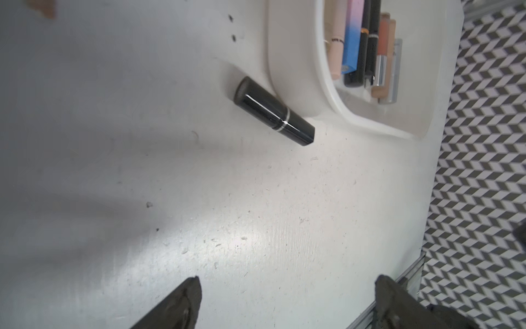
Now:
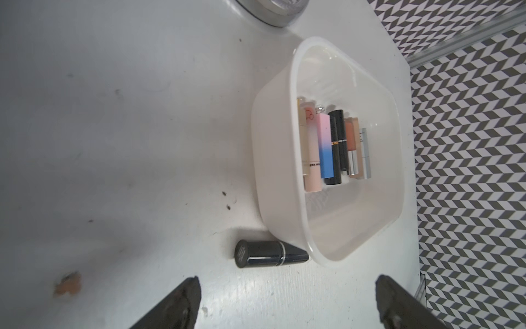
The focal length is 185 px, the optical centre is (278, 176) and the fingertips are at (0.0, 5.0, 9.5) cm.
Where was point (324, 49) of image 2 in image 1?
out of view
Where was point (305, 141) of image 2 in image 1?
[332, 6]
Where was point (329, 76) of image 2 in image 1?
out of view
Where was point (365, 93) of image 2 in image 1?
out of view
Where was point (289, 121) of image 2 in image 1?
out of view
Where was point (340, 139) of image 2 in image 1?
[372, 32]
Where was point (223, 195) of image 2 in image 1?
[230, 19]
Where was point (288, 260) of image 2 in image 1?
[290, 129]
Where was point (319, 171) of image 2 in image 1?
[342, 51]
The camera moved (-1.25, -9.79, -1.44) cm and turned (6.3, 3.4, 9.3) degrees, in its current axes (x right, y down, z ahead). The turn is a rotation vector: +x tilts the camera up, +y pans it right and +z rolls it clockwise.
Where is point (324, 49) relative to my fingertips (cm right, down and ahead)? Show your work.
Same point in image 1: out of view, so can't triangulate
Depth ≈ 15.5 cm
Right of the camera ≈ 3.8 cm
Down from the camera ≈ -10.0 cm
From the fingertips = (right, down, depth) - fingertips = (3.8, -10.0, 15.5) - (0.0, 5.0, 9.5) = (3.8, -15.0, 6.0) cm
If I closed now, would that point be between the fingertips? no
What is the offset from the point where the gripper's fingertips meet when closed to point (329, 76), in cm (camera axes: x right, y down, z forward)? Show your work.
Same point in image 1: out of view, so can't triangulate
Depth ≈ 19.0 cm
Right of the camera ≈ 5.3 cm
Down from the camera ≈ -9.7 cm
From the fingertips = (right, down, depth) - fingertips = (5.3, -9.7, 19.0) - (0.0, 5.0, 9.5) = (5.3, -14.7, 9.5) cm
If I closed now, would that point be between the fingertips? no
